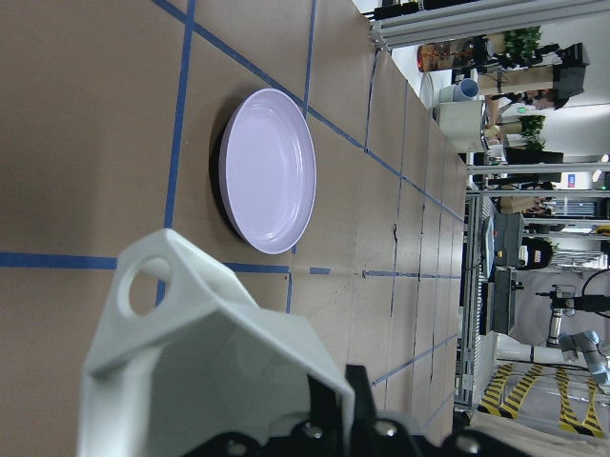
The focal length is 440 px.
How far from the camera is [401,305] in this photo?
3.674ft

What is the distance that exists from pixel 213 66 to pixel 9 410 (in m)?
0.35

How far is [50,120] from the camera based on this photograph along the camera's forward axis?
316 mm

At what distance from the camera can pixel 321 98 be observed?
68.4 centimetres

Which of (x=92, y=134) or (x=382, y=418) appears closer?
(x=382, y=418)

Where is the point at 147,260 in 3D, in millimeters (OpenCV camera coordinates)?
(-63, 13, 173)

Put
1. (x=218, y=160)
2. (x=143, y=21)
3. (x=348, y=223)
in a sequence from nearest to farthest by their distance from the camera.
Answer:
(x=143, y=21)
(x=218, y=160)
(x=348, y=223)

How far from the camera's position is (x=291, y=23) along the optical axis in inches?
23.38

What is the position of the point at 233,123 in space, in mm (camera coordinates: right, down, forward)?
(-77, -108, 454)

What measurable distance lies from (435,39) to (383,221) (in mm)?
375

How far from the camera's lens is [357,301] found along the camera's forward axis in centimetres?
85.3

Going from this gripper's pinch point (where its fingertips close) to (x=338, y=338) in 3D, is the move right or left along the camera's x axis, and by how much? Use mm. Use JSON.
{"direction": "right", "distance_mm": 41}

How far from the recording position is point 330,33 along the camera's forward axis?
700mm

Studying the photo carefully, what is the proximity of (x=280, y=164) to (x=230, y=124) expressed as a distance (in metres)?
0.13

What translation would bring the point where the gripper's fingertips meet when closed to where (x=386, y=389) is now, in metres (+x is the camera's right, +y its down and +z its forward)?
(0.170, 0.324, 0.877)

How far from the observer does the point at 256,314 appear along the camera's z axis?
14.8 centimetres

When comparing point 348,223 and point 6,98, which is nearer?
point 6,98

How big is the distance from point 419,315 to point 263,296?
2.727ft

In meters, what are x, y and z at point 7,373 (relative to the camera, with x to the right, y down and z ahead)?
(-0.205, 0.099, 0.297)

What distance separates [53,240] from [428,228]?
3.772 feet

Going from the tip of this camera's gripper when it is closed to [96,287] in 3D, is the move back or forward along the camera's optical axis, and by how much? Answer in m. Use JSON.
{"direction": "forward", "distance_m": 0.195}

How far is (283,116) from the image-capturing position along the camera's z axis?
0.57m

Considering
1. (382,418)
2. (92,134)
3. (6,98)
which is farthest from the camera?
(92,134)

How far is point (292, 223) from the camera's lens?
59.6 centimetres

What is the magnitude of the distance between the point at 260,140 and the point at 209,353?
1.340ft

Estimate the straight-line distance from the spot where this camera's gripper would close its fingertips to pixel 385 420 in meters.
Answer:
0.05

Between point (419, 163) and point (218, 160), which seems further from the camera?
point (419, 163)
